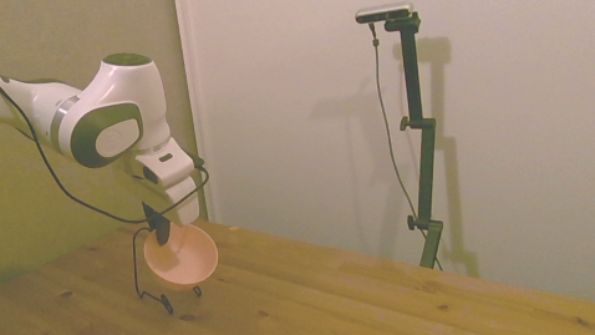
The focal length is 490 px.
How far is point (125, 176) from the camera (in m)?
0.832
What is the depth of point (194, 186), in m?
0.740
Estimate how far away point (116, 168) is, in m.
0.847
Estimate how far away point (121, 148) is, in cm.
66.0
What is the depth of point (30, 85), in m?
0.685
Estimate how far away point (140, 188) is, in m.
0.807
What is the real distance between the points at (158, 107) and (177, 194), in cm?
13.1
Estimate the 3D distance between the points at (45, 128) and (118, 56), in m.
0.143
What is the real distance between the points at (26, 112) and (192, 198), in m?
0.266
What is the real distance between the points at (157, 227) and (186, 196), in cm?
13.9
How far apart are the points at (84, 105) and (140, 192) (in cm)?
22.3
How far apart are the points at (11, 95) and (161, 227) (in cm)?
32.4
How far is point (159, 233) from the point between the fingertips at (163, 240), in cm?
3.4
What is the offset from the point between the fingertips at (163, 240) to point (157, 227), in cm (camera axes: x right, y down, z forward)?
-0.6, -2.9, -3.2
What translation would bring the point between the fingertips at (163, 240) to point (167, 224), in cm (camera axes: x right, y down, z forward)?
1.0, -3.3, -2.9
